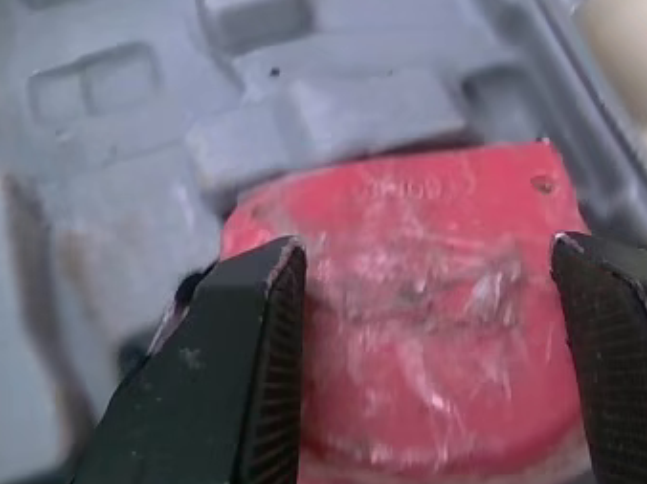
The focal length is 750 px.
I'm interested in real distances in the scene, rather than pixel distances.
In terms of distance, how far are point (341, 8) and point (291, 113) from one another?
28mm

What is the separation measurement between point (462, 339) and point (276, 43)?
0.071 meters

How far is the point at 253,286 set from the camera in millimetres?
77

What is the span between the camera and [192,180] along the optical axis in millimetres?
131

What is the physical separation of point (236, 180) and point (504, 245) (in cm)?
4.8

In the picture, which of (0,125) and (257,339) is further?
(0,125)

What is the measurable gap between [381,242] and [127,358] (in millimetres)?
45

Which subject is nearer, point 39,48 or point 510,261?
point 510,261

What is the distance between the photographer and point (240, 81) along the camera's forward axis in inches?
5.44

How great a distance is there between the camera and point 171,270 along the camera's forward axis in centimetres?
12.5

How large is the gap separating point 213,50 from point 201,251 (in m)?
0.041

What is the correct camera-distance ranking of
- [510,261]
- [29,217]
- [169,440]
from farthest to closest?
[29,217] → [510,261] → [169,440]

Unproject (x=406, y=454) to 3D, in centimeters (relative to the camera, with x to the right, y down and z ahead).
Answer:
(1.0, 2.6, 9.3)

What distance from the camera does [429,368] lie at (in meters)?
0.097

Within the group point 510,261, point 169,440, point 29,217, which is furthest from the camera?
point 29,217

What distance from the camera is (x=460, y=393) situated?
9.5 cm

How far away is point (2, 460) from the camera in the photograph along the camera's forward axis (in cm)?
10.9

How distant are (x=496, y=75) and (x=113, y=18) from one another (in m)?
0.074

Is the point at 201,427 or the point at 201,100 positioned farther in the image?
the point at 201,100

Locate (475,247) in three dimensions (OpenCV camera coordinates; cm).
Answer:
(2.1, 0.1, 10.3)

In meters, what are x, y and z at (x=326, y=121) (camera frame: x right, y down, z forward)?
(0.001, -0.021, 0.129)

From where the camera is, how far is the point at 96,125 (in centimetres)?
13.6

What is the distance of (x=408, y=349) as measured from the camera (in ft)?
0.322
